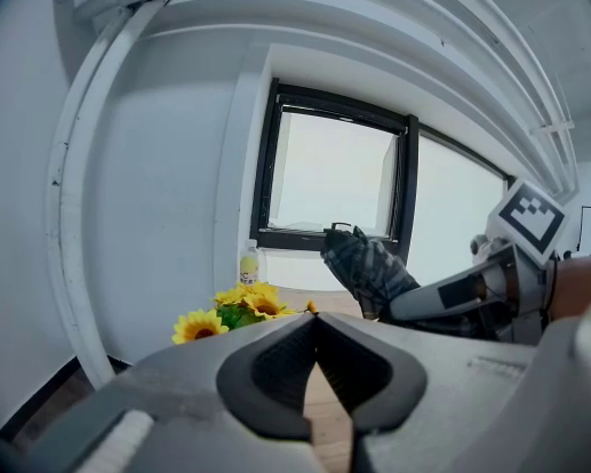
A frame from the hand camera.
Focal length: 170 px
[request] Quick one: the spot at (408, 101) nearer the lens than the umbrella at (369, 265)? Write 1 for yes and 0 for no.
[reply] 0
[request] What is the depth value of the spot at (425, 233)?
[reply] 102.4 cm
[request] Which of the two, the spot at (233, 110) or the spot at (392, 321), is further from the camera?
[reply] the spot at (233, 110)
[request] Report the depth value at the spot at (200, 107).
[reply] 53.7 cm
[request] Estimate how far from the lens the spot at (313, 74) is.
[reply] 68.1 cm
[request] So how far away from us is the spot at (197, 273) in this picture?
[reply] 61.5 cm
